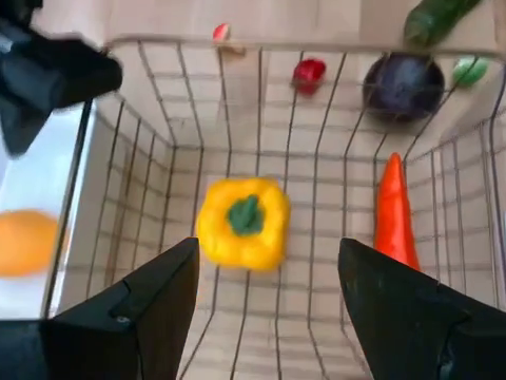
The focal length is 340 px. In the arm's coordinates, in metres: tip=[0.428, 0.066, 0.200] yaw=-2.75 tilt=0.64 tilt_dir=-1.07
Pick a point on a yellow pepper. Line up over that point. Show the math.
Yellow pepper: at (242, 221)
Spot straight below the gripper: (272, 279)
Error right in the image ≈ -0.021 m
Error up in the image ≈ 0.038 m
Image right, in the arm's axes = (cos(yaw), sin(yaw)) = (cos(-2.75), sin(-2.75)) = (-0.924, -0.382)
Image up, in the arm's axes = (-sin(yaw), cos(yaw)) = (0.382, -0.924)
Move = error right × image right + error up × image up = -0.021 × (-0.924, -0.382) + 0.038 × (0.382, -0.924) = (0.034, -0.027) m
Target = tip + move = (0.428, 0.066) + (0.034, -0.027) = (0.462, 0.039) m
Distance to move = √(0.034² + (-0.027)²) = 0.043 m
Already lined up (within 0.02 m)? 0.043 ≥ 0.02, so no
